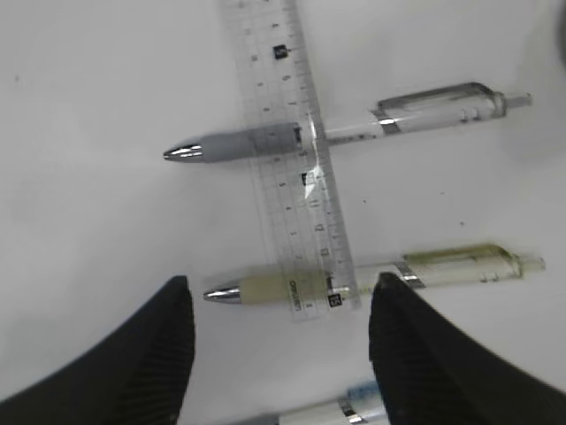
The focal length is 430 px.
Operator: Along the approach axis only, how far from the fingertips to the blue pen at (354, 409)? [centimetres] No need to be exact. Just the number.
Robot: 4
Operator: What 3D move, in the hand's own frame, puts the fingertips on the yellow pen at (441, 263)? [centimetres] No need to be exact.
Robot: right by 7, down by 3, forward by 6
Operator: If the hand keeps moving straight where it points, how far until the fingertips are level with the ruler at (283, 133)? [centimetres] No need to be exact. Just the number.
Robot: 7
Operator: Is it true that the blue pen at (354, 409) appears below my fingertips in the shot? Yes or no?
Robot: yes
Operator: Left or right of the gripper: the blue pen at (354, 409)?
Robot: right
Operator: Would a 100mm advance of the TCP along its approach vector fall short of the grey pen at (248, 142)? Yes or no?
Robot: no
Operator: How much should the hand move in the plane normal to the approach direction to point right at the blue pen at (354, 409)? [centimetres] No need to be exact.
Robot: right by 3, down by 10
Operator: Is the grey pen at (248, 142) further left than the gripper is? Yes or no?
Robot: yes
